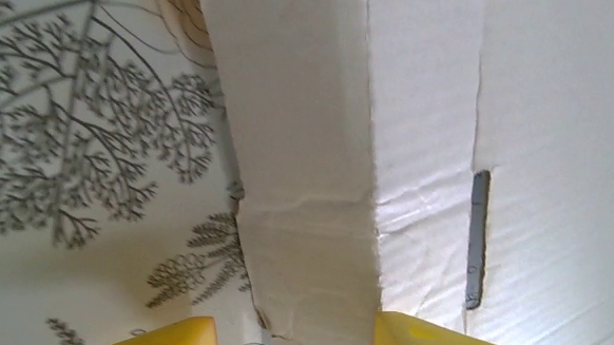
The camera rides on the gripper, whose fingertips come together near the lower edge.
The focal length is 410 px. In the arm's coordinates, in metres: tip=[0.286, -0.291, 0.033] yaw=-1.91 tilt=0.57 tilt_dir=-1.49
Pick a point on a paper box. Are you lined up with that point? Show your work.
Paper box: at (386, 78)
Spot straight below the gripper: (277, 316)
Offset right in the image ≈ 0.013 m
Offset up in the image ≈ 0.056 m
Image right, in the arm's axes = (cos(yaw), sin(yaw)) = (cos(-1.91), sin(-1.91)) = (-0.333, -0.943)
Image up, in the arm's axes = (-sin(yaw), cos(yaw)) = (0.943, -0.333)
Move = offset right * image right + offset up * image up = 0.013 * (-0.333, -0.943) + 0.056 * (0.943, -0.333) = (0.048, -0.031) m
Goal = tip + move = (0.286, -0.291) + (0.048, -0.031) = (0.334, -0.322) m
Distance to move = sqrt(0.048^2 + (-0.031)^2) = 0.057 m
Lined up (within 0.02 m)? 0.057 >= 0.02, so no
